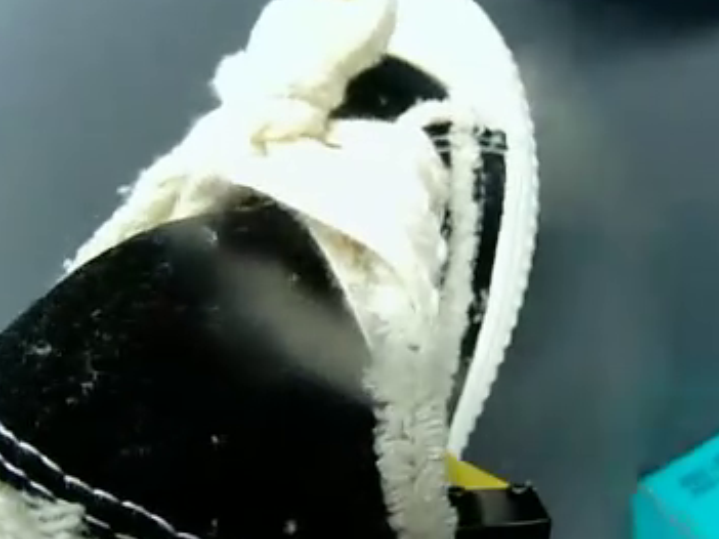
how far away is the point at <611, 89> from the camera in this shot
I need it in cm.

18.8 cm

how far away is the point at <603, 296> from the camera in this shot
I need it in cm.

19.7 cm

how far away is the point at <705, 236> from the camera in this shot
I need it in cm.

19.1 cm

